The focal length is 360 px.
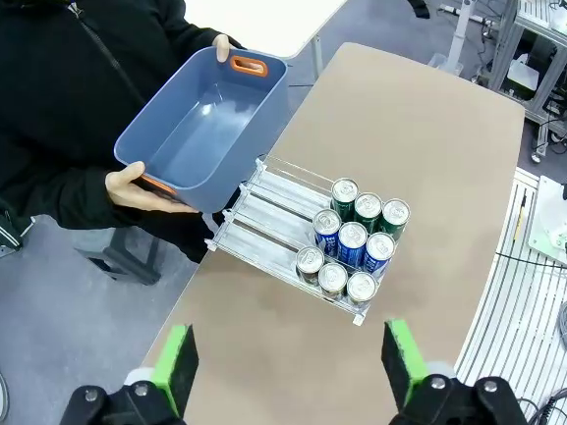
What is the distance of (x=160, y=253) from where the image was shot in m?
1.799

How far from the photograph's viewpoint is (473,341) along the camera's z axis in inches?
29.31

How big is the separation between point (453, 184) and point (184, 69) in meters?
0.646

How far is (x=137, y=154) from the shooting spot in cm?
56.1

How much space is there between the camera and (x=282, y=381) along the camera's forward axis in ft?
2.159

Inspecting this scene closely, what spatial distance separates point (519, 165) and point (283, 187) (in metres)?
1.624

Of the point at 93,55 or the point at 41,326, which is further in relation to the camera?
the point at 41,326

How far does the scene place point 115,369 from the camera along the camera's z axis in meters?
1.557

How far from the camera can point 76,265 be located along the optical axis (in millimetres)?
1836

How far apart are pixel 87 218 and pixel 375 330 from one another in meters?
0.586

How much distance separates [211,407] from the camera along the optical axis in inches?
25.63

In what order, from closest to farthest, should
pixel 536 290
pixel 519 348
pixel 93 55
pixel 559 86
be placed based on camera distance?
pixel 93 55
pixel 519 348
pixel 536 290
pixel 559 86

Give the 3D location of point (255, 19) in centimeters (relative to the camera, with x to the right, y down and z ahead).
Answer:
(-10.5, -69.8, 114.1)

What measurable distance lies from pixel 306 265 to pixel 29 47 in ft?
1.975

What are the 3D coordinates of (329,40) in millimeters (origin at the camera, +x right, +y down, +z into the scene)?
(324, -1228, 2302)

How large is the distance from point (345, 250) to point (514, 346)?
55.3 cm

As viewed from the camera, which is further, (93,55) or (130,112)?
(130,112)

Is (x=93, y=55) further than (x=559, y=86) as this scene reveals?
No

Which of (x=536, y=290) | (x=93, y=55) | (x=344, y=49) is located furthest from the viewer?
(x=344, y=49)

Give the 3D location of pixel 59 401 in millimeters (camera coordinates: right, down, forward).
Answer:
(-1269, 1059, 1495)

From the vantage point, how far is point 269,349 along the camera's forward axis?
68.8 centimetres

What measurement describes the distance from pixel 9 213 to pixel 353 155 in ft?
6.867

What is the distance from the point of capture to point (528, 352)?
2.294ft
